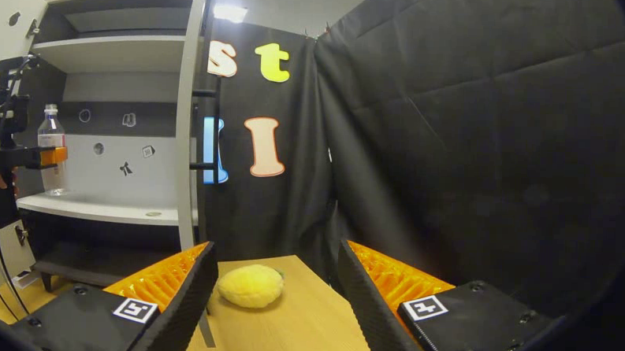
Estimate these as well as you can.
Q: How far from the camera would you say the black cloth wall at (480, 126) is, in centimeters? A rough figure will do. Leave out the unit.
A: 55
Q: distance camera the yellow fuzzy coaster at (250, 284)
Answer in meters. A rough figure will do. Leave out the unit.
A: 0.62
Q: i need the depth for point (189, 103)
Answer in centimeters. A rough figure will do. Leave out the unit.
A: 23
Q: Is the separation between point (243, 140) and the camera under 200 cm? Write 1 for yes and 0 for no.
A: 1
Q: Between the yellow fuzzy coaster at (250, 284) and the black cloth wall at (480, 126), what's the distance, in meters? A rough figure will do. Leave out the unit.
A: 0.77
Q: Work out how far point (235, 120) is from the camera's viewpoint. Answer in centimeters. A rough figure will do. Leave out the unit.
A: 107
